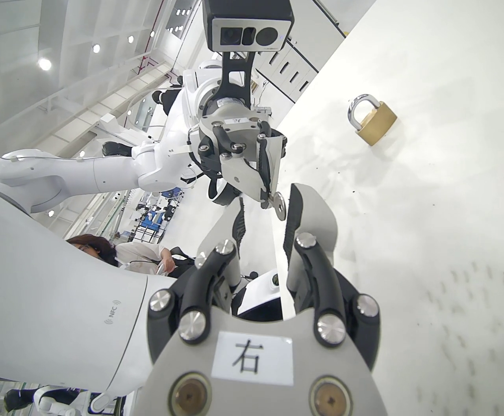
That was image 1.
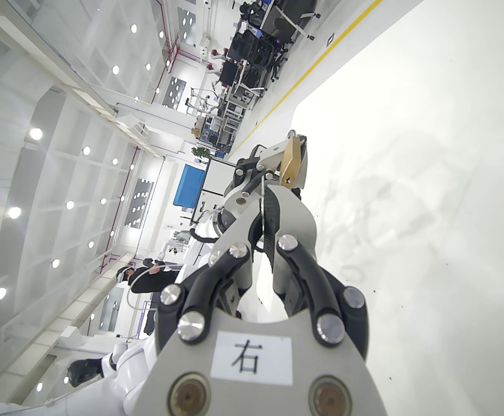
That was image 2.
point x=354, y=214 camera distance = 29 cm.
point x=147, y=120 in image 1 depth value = 525 cm.
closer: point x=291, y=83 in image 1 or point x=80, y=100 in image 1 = Point x=291, y=83 in image 1.
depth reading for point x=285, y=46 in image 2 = 381 cm.
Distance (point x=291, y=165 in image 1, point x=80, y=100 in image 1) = 560 cm.
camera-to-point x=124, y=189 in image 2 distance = 550 cm.
